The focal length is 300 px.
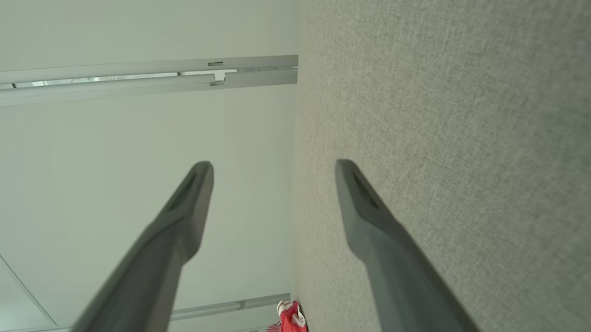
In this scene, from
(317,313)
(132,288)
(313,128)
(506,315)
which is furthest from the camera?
(317,313)

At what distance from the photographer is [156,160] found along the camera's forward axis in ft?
2.670

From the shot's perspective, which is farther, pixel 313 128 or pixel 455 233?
pixel 313 128

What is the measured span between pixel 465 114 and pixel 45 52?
2.632ft

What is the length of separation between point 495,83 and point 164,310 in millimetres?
142

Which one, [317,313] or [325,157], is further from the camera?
[317,313]

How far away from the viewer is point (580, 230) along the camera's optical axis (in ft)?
0.359

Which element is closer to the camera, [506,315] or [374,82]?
[506,315]

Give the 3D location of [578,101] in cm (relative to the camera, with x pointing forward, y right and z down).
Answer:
(10.2, 9.0, -2.1)

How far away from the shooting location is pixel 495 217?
139 mm

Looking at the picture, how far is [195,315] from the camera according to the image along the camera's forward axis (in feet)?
4.115

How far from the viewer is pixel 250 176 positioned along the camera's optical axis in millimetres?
925

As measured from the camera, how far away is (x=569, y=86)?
10.3 centimetres

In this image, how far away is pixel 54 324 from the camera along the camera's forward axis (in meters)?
1.140

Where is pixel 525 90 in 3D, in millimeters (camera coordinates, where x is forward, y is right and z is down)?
(117, 84, -28)

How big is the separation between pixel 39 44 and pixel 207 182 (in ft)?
2.497

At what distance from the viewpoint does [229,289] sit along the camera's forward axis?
125.9 cm

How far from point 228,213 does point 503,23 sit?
3.130 ft

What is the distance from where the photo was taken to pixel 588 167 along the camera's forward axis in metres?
0.103

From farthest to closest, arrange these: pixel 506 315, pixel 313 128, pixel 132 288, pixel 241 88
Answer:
pixel 241 88 → pixel 313 128 → pixel 506 315 → pixel 132 288

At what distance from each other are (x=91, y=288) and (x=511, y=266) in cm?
130.1

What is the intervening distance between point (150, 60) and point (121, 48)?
2.60 inches

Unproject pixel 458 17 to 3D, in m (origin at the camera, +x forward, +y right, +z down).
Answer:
(0.138, 0.073, -0.067)
